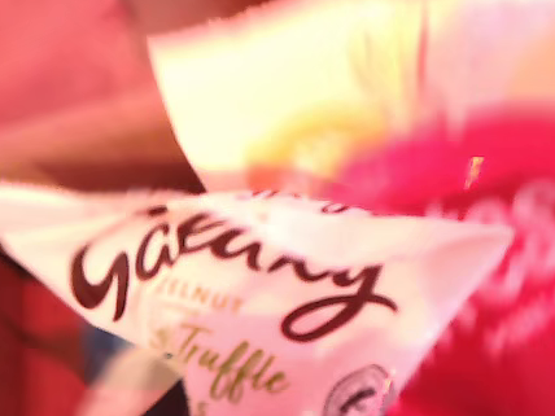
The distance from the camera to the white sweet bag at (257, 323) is 9.8 centimetres.
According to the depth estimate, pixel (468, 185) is 13.3 centimetres from the camera.
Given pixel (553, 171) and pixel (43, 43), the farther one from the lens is pixel (43, 43).
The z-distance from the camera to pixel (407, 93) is 13.8 centimetres.
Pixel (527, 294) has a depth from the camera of 12.9 centimetres.
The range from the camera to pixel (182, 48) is 14.1 centimetres.
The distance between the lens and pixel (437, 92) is 13.7 centimetres.
